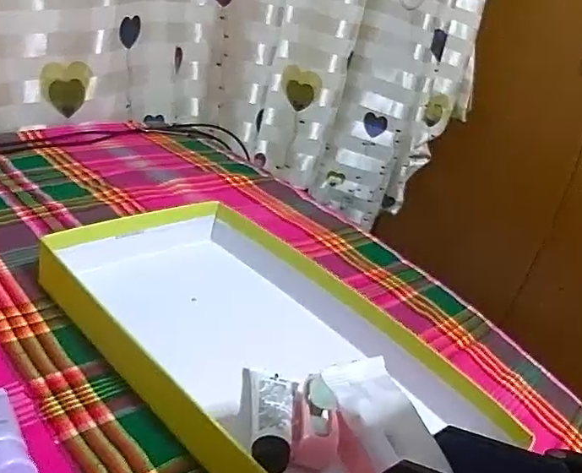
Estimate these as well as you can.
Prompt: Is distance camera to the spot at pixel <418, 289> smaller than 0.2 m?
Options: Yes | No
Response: No

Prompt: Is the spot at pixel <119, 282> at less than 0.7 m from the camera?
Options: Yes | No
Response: Yes

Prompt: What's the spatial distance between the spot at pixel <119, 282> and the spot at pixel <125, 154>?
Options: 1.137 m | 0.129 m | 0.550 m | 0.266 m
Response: 0.266 m

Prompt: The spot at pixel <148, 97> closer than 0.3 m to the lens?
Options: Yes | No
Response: No

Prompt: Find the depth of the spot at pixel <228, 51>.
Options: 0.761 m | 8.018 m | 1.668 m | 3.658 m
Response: 0.761 m

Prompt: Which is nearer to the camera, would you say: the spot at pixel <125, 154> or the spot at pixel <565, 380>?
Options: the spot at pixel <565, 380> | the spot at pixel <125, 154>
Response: the spot at pixel <125, 154>

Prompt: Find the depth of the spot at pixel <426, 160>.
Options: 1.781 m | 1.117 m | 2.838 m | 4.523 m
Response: 1.117 m

